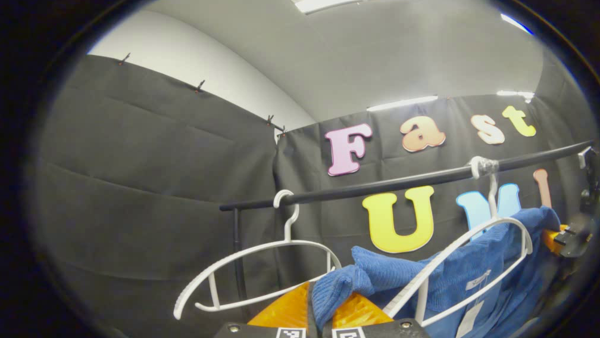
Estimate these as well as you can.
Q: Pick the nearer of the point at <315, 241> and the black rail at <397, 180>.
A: The black rail at <397, 180>.
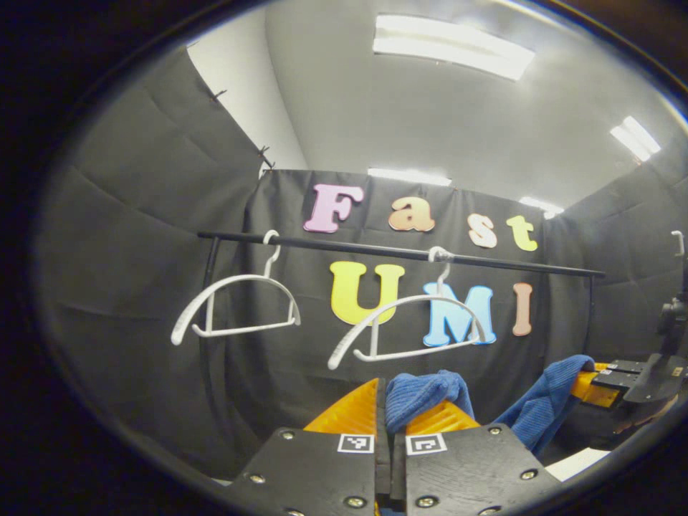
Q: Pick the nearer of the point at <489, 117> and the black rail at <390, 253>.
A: The black rail at <390, 253>.
